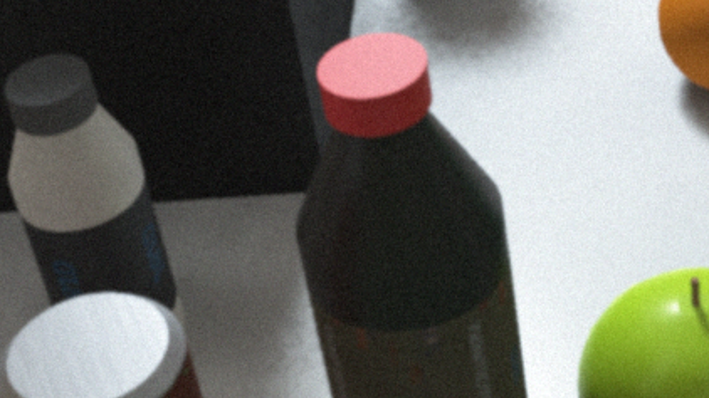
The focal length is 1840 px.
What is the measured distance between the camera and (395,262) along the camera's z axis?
51.2 centimetres

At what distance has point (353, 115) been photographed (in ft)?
1.629

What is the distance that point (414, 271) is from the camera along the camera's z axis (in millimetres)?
512

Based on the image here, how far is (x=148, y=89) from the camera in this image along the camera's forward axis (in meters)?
0.724

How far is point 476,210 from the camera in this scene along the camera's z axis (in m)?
0.519

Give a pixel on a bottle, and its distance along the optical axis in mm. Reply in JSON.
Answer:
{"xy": [415, 316], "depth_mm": 521}

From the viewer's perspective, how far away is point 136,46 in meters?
0.710

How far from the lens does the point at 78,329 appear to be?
0.501 m

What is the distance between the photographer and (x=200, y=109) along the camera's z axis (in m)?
0.728
